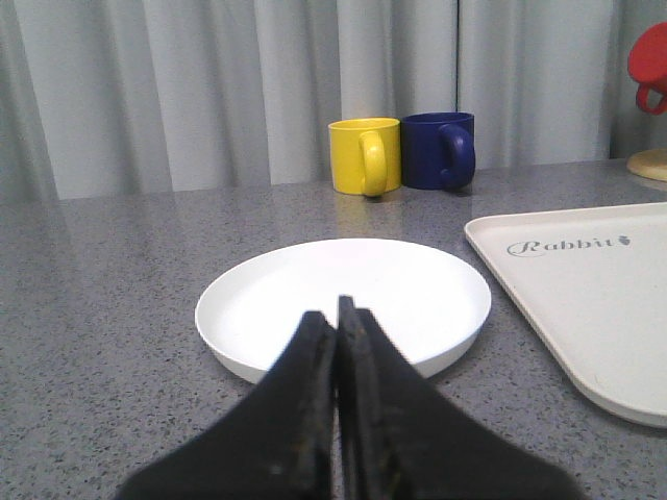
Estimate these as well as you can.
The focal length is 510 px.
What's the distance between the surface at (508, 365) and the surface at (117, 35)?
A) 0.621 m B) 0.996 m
A)
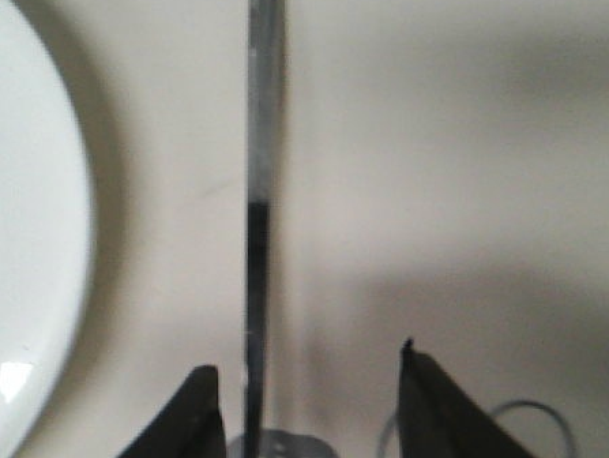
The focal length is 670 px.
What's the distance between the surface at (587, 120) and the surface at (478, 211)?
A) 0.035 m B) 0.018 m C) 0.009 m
A)
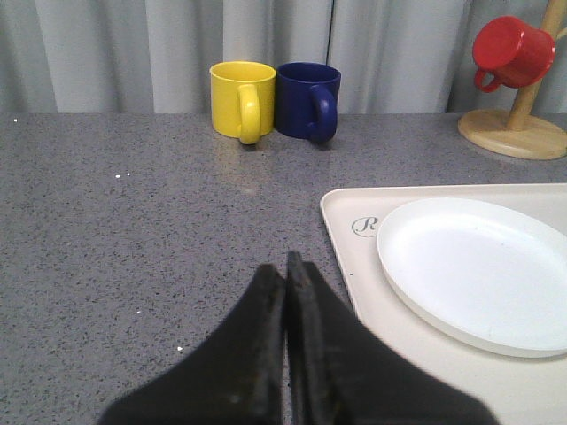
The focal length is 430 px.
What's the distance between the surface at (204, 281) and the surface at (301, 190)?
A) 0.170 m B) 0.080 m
A)
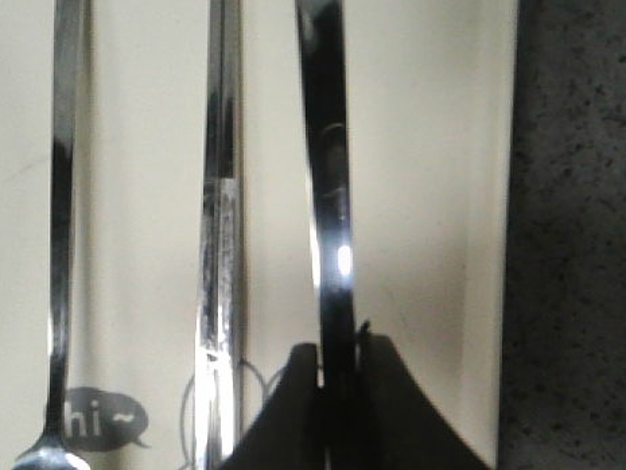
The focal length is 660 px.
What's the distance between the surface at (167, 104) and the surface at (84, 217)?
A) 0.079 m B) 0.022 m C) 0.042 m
C)
